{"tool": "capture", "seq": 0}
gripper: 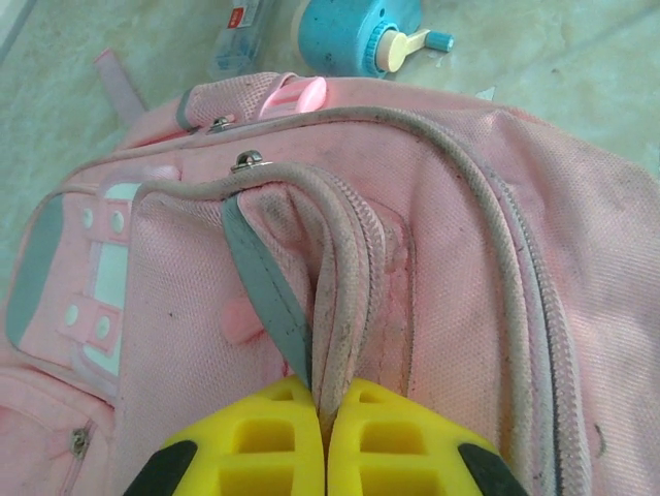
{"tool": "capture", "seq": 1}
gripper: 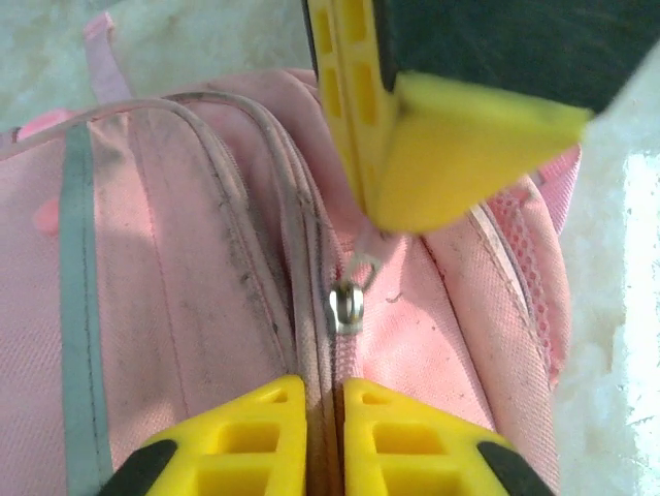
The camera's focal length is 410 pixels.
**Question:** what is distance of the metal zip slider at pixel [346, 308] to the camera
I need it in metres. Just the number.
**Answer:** 0.095

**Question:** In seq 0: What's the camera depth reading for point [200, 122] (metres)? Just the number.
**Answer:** 0.263

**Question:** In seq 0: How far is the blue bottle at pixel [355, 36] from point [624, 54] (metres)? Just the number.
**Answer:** 0.169

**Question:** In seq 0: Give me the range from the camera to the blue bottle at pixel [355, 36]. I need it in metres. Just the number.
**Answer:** 0.263

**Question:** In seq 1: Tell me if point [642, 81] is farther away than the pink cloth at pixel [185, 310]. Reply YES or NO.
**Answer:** YES.

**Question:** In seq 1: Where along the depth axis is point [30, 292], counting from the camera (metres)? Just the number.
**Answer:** 0.128

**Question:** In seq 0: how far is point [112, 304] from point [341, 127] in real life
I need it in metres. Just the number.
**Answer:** 0.161

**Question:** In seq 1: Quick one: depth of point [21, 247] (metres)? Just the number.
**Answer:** 0.139

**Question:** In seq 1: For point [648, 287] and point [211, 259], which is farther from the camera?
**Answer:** point [648, 287]

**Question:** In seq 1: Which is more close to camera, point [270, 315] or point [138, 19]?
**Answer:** point [270, 315]

